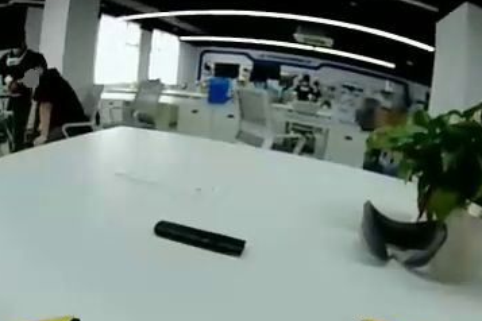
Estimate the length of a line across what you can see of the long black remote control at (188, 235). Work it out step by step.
Actual size ≈ 15.2 cm
Endpoints: (154, 227), (243, 249)
Size in the image = √((243 - 154)² + (249 - 227)²) = 92 px
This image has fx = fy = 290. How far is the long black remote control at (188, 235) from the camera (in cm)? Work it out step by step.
Depth = focal length · actual size / size in the image = 290 · 15.2 / 92 = 47.9 cm
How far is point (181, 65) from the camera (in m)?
5.03
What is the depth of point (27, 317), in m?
0.25
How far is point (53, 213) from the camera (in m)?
0.48
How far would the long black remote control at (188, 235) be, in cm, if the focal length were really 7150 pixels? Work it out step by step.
Depth = focal length · actual size / size in the image = 7150 · 15.2 / 92 = 1181.3 cm
